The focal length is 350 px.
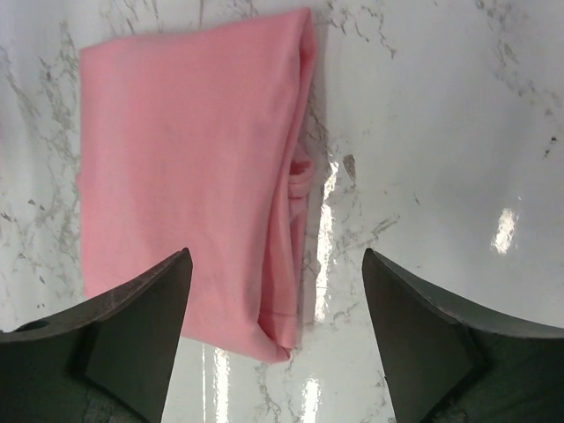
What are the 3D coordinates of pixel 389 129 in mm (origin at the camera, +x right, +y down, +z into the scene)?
(59, -45, 185)

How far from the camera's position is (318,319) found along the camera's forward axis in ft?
0.747

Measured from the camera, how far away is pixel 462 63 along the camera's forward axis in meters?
0.164

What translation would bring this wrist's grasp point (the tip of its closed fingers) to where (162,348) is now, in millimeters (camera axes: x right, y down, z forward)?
(-38, 25, -34)

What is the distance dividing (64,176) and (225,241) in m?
0.227

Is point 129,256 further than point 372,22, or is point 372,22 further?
point 129,256

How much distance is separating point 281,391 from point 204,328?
0.083 metres

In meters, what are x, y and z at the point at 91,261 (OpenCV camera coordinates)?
(-0.151, 0.039, 0.274)

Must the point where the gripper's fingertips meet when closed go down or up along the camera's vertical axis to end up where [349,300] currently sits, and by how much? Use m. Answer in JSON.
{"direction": "down", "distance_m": 0.034}

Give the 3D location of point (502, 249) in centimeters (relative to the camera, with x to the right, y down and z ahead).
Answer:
(11.1, 1.9, 17.0)

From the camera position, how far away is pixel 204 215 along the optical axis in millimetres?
212

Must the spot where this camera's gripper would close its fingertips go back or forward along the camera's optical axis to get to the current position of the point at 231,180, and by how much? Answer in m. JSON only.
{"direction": "forward", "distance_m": 0.050}

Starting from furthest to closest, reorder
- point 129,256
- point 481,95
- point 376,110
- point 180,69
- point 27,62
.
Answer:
point 27,62 > point 129,256 > point 180,69 > point 376,110 > point 481,95

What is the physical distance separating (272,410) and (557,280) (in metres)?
0.208

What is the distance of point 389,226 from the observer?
19.4 cm

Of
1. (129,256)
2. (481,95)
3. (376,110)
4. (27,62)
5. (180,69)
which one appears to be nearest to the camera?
(481,95)

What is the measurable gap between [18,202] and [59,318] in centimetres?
39.3

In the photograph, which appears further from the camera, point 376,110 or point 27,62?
point 27,62

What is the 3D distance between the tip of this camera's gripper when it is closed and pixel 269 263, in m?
0.056

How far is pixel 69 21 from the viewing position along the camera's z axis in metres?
0.290

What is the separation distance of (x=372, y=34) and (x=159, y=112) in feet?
0.446

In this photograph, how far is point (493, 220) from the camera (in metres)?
0.169

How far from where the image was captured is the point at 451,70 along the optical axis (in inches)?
6.53

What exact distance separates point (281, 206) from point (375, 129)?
67 millimetres

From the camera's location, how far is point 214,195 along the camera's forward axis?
0.680ft

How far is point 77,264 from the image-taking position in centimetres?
35.2

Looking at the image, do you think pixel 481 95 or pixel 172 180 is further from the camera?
pixel 172 180
